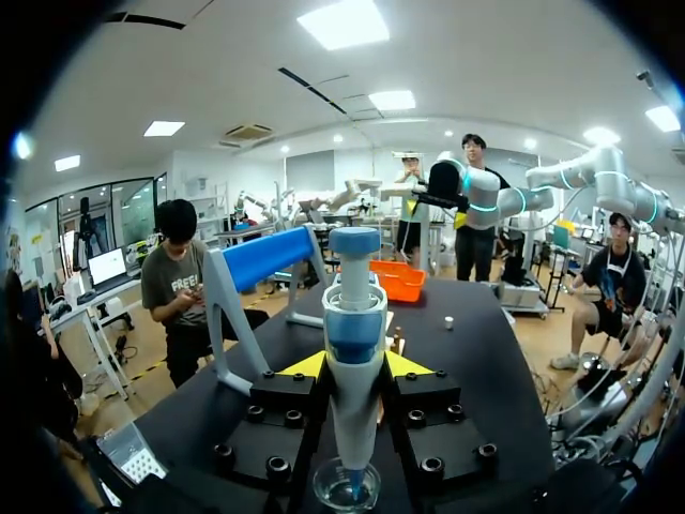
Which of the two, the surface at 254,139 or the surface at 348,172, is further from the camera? Comparing the surface at 348,172 and the surface at 254,139, the more distant object is the surface at 348,172.
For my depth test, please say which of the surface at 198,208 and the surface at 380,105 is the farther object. Of the surface at 198,208 and the surface at 380,105, the one farther from the camera is the surface at 198,208.
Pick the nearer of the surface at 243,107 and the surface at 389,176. Between the surface at 389,176 and the surface at 243,107, the nearer to the camera turns out to be the surface at 243,107.
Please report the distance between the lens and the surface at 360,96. In this image, the depth of the surface at 360,96 is roughly 2.52 meters.
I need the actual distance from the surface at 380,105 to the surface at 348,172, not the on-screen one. The direct distance between the surface at 380,105 and the surface at 348,172 works out to 2.80 meters.
